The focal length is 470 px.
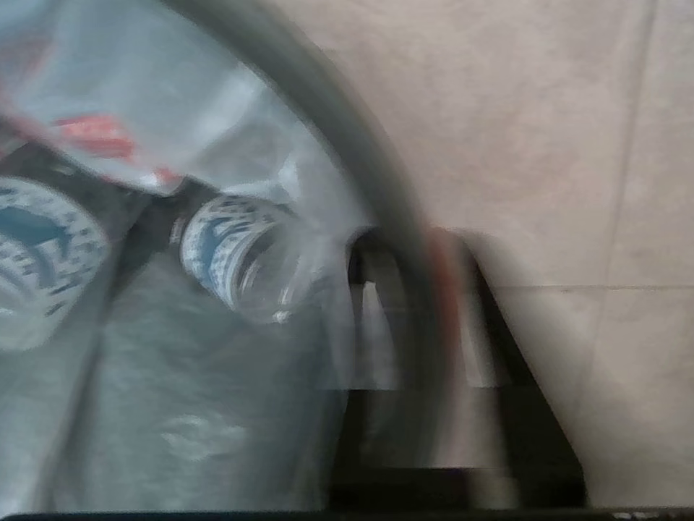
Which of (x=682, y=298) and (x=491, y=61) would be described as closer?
(x=491, y=61)

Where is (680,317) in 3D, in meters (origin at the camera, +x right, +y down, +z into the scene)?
(0.316, 0.054, 0.416)

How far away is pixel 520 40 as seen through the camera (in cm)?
33.2

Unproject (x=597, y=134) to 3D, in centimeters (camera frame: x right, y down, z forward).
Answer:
(19.9, -10.0, 35.5)

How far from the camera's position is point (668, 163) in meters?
0.36

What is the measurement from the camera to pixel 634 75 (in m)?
0.34

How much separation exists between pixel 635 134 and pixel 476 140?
0.13 metres

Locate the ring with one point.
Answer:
(324, 102)

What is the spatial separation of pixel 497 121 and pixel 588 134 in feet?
0.24

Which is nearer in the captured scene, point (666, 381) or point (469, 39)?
point (469, 39)

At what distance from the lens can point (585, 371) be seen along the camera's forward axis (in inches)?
17.52

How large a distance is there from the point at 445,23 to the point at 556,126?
11.6 centimetres

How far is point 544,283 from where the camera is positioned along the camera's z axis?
411 millimetres

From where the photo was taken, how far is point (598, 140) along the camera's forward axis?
35.7 centimetres

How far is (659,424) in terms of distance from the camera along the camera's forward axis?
465 mm

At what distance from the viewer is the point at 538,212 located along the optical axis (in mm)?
386
